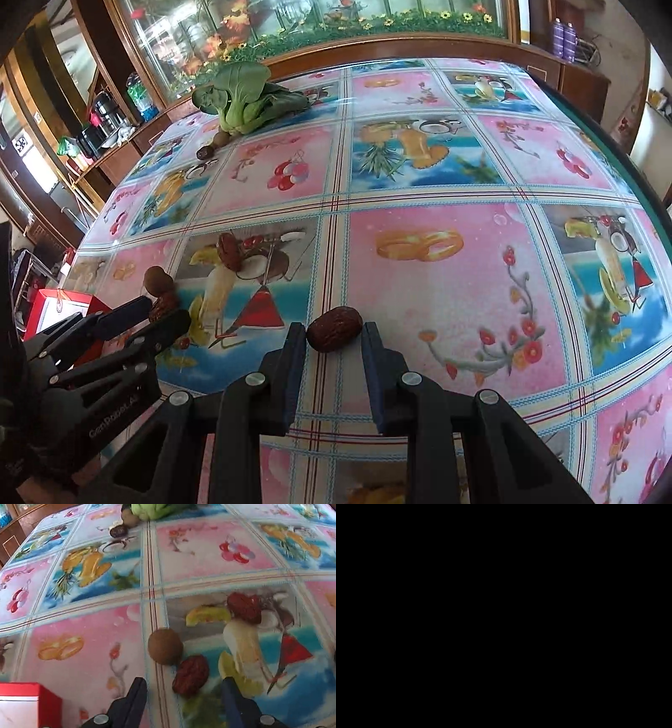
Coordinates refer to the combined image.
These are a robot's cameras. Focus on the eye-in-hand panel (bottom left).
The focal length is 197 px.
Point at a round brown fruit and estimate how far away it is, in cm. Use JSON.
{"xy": [165, 645], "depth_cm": 11.8}
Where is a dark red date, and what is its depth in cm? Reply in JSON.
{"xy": [190, 675], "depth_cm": 11.4}
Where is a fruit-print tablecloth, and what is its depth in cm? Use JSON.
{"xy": [83, 646], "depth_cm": 14.4}
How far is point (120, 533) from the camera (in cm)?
23.0
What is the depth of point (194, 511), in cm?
27.1
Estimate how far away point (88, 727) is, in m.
0.068
